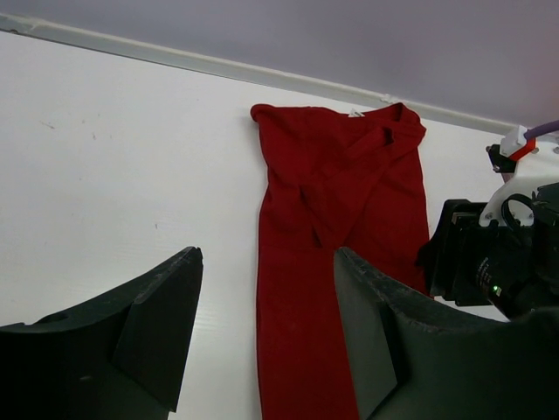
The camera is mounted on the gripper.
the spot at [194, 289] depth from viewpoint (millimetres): 137
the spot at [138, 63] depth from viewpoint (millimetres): 484
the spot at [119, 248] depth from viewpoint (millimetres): 385
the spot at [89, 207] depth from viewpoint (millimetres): 395
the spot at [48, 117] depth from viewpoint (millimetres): 425
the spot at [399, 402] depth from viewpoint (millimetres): 74
